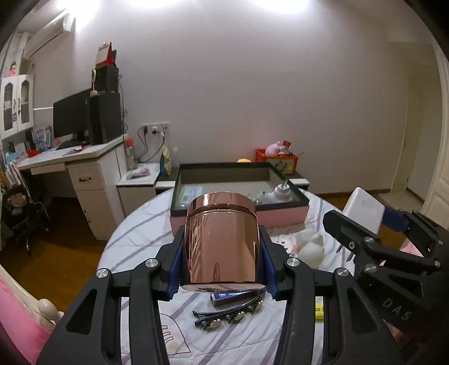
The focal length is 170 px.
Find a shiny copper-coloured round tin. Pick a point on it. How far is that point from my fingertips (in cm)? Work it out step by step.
Where the fingertips would meet: pixel (219, 230), depth ≈ 13.1 cm
Shiny copper-coloured round tin: pixel (221, 239), depth ≈ 7.6 cm
Forward = object depth − fingertip depth = 7.6 − 13.1 = -5.5 cm
Right of the fingertips ≈ 0.1 cm
Down from the fingertips ≈ -1.0 cm
Total distance = √(forward² + right² + down²) = √((-5.5)² + 0.1² + (-1.0)²) = 5.6 cm
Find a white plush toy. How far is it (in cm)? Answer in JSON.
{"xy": [308, 247], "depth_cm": 23.3}
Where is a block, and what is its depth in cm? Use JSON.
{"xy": [364, 209], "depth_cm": 10.7}
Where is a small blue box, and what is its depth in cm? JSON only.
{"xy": [224, 297], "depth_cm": 18.3}
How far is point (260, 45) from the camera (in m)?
1.052
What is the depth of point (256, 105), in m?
1.294
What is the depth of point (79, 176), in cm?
84.6
